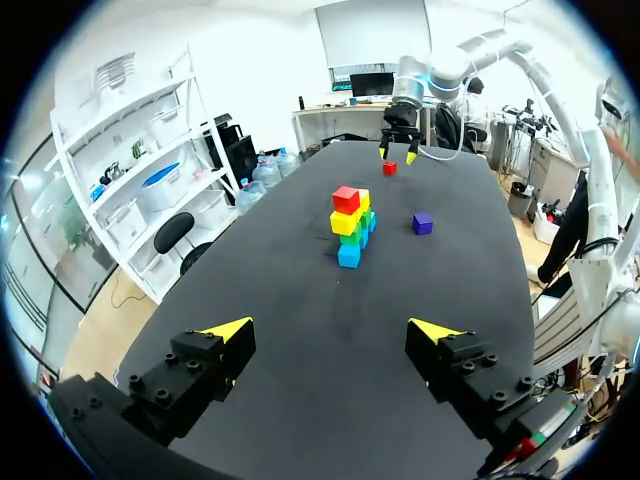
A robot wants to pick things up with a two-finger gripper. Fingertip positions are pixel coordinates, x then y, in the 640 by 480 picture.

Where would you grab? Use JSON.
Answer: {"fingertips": [[408, 217], [428, 240]]}

